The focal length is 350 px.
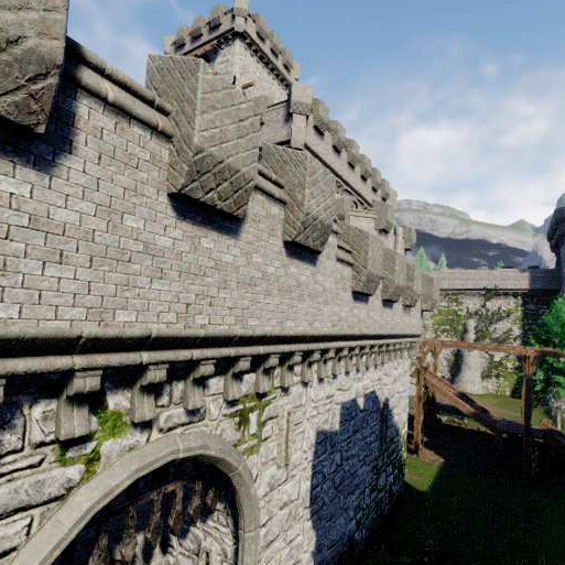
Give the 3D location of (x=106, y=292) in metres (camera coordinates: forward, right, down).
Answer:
(4.17, -2.11, 0.13)

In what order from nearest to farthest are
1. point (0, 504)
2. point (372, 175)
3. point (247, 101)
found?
1. point (0, 504)
2. point (247, 101)
3. point (372, 175)

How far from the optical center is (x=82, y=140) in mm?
3990

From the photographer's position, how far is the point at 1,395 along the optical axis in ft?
11.0

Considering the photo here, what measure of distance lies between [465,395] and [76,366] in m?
28.8

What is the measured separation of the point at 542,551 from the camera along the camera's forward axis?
13512 mm

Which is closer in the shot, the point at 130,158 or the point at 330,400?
the point at 130,158

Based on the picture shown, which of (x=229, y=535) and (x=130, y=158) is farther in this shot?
(x=229, y=535)

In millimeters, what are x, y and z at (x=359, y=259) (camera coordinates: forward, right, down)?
(10709, 2304, -664)

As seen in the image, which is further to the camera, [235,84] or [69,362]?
[235,84]

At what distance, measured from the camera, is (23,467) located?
381 cm

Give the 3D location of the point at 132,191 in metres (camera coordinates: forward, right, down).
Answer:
(4.51, -1.90, -1.15)

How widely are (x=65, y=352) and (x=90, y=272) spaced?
0.95 meters

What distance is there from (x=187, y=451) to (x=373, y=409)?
10464mm

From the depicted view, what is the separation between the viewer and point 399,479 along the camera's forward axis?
17769 millimetres

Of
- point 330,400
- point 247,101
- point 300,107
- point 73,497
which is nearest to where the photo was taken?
point 73,497

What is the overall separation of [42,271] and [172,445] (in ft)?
10.7

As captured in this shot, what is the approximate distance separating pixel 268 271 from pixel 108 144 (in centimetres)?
358

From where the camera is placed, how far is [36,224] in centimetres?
358

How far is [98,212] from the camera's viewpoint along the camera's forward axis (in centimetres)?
412

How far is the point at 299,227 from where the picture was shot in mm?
7293

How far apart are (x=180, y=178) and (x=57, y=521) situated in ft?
14.8

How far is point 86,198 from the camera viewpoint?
4.01 m
